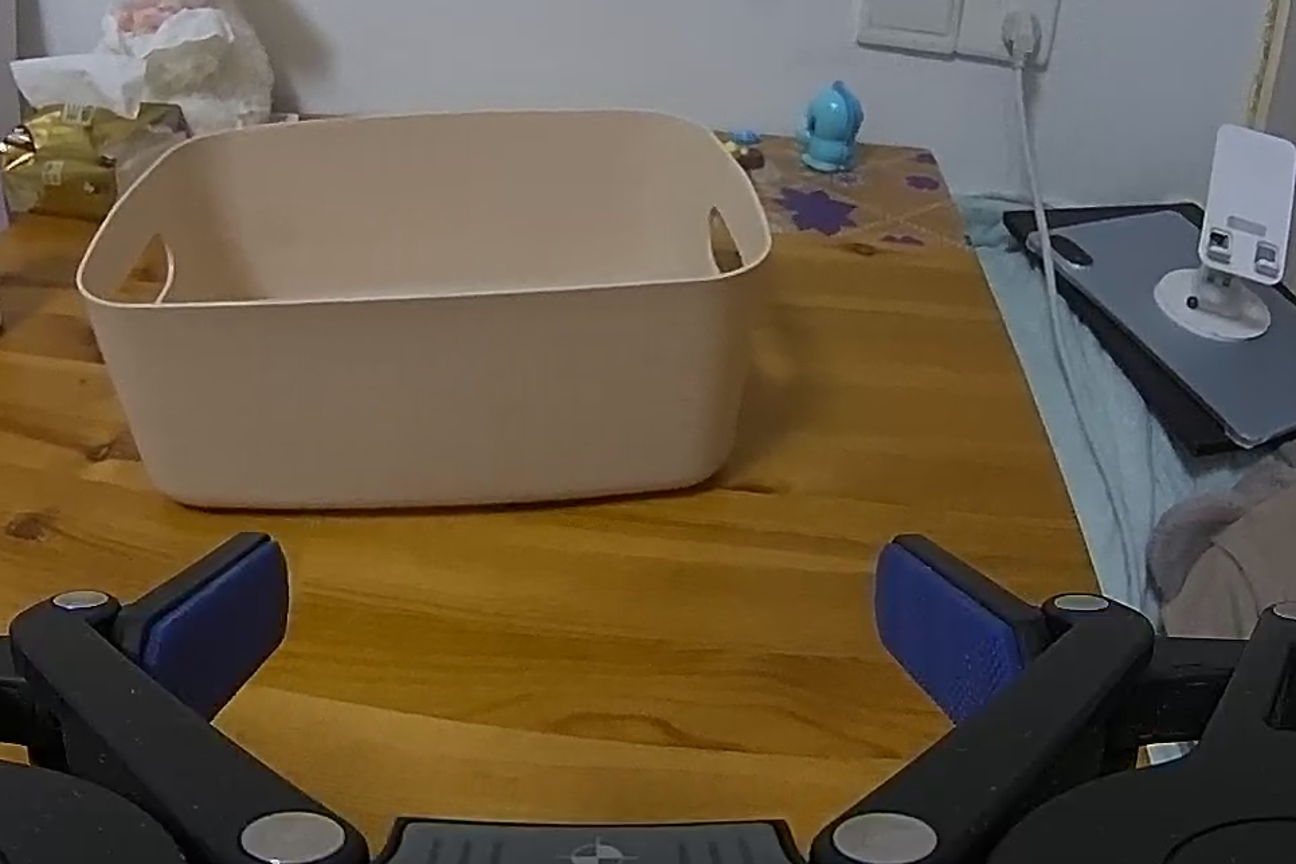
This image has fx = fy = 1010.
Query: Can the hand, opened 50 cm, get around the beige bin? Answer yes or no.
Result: yes
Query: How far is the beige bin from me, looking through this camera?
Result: 36.9 cm
